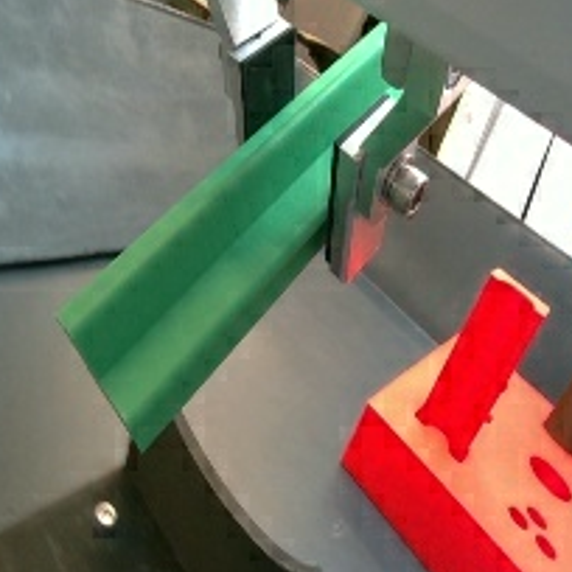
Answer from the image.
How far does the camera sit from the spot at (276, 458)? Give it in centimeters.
32.0 centimeters
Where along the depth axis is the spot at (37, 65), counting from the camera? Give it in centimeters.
37.7 centimeters
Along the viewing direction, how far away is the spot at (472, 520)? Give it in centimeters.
28.2 centimeters
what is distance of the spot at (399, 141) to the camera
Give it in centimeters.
11.1 centimeters
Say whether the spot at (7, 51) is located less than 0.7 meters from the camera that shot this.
yes
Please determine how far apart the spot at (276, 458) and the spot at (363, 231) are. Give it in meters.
0.226 meters
